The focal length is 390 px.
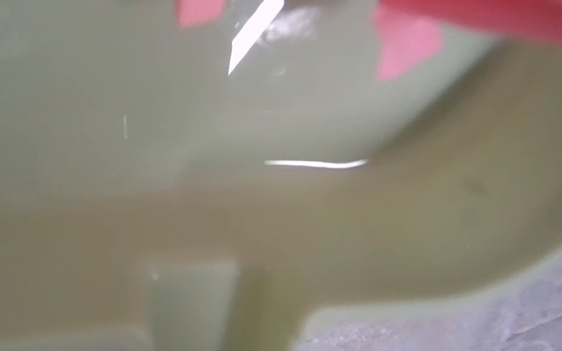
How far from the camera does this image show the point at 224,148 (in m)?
0.068

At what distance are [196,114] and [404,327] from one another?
92mm

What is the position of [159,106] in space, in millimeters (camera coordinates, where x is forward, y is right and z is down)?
(60, -20, -10)

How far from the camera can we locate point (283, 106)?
6.6 cm

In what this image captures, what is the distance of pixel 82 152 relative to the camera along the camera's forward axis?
0.061 metres

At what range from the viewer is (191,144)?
6.6 centimetres

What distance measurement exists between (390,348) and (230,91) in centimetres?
9.8

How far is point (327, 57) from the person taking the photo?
0.207ft

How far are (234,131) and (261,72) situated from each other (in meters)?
0.011

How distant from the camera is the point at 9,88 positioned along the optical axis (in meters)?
0.052

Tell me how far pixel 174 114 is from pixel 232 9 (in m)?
0.018

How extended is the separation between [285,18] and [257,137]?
0.019m

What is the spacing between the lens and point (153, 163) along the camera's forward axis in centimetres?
6.6

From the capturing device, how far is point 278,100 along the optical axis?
65 millimetres

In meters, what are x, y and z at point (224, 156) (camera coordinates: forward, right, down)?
(0.070, -0.011, -0.003)

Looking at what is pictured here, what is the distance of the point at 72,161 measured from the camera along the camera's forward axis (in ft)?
0.200

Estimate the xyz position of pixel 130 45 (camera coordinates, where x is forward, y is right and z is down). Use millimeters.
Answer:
(54, -22, -18)

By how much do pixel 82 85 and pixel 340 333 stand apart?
93 millimetres
